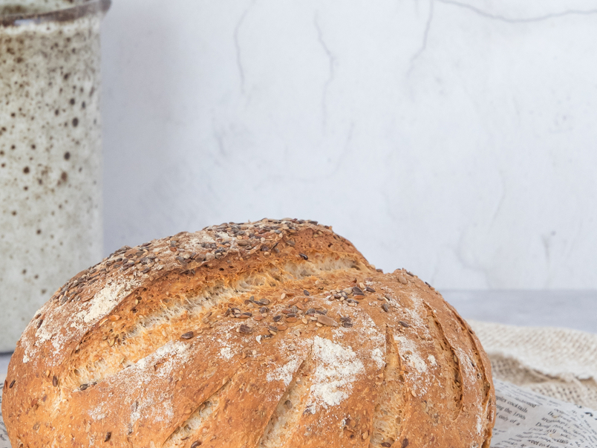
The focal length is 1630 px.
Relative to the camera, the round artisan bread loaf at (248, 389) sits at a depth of 658 mm.
